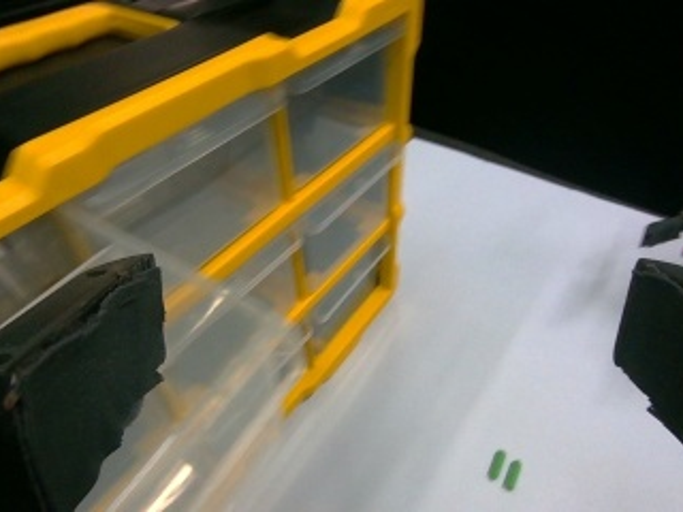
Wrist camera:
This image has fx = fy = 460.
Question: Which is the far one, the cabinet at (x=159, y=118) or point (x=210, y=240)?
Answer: point (x=210, y=240)

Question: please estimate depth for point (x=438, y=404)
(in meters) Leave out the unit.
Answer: 0.423

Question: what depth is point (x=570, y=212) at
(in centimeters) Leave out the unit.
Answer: 60.8

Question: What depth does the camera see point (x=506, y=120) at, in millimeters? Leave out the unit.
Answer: 1306

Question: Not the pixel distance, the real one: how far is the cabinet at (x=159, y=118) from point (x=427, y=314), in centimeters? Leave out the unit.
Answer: 37.0

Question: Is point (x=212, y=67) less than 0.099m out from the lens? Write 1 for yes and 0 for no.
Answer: 0

